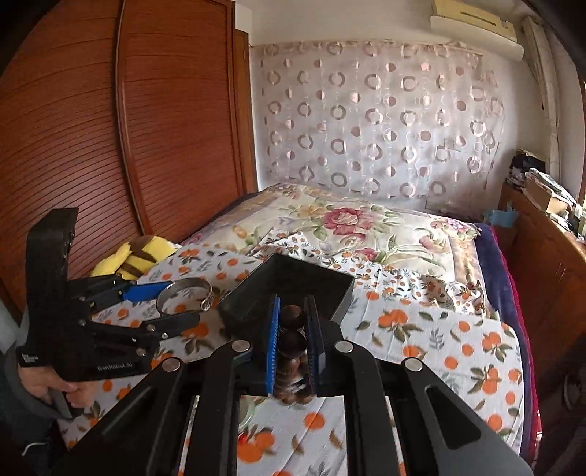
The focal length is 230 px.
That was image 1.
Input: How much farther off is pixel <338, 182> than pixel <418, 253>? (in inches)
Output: 47.5
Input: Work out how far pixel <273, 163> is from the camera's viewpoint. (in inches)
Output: 88.2
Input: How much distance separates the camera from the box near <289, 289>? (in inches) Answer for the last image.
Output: 13.5
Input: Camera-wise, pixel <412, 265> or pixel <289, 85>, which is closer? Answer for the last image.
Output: pixel <412, 265>
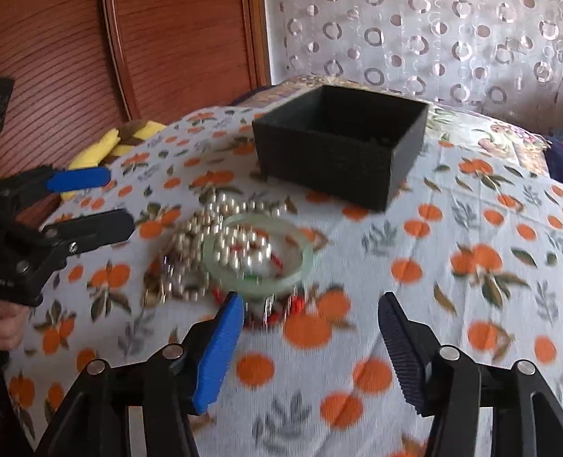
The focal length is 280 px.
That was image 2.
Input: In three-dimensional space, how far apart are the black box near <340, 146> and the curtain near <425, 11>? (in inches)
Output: 77.3
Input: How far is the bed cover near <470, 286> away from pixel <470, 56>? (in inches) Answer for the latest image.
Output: 79.0
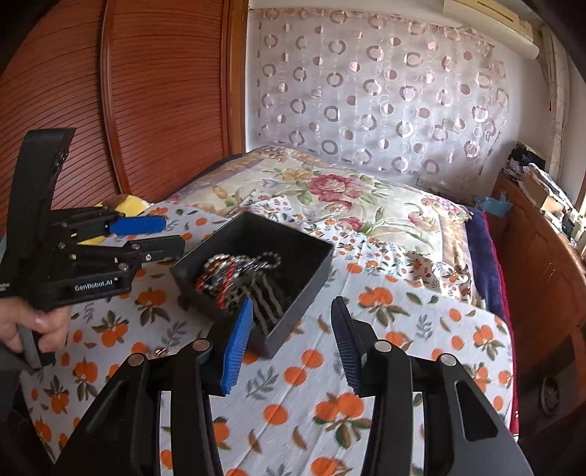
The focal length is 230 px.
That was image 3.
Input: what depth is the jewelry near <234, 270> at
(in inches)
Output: 9.4
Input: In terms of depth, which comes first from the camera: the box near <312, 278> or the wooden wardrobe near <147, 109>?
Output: box
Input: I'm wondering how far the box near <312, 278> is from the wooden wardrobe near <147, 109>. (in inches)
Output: 38.7
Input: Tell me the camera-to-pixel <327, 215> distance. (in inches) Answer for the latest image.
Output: 35.0
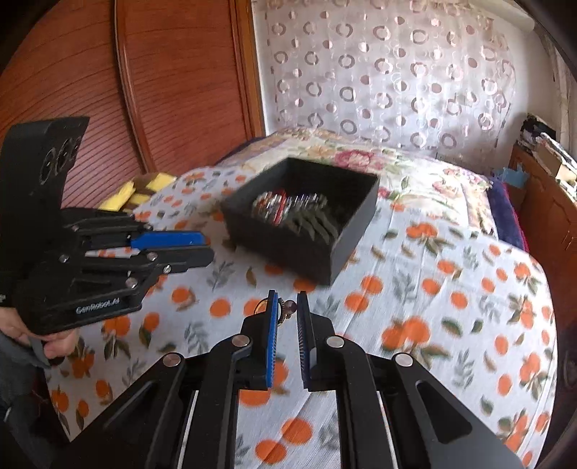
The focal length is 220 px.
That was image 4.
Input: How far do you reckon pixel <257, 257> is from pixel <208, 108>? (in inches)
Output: 41.7
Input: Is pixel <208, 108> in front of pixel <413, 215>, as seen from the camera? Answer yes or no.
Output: No.
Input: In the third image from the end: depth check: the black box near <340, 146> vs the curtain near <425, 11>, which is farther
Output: curtain
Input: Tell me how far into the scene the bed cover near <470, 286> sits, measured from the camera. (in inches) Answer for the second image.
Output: 5.8
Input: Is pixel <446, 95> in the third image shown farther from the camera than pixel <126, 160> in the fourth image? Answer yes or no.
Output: Yes.
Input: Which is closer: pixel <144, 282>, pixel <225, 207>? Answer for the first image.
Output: pixel <144, 282>
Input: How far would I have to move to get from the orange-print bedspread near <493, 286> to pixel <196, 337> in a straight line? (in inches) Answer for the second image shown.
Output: 7.1
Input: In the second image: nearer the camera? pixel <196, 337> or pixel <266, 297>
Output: pixel <196, 337>
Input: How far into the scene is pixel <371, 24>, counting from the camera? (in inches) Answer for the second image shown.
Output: 59.4
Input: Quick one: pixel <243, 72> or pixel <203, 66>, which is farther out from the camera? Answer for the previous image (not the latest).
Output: pixel <243, 72>
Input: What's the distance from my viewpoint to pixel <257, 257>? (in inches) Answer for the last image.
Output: 9.2
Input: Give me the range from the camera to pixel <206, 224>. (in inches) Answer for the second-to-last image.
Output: 14.1
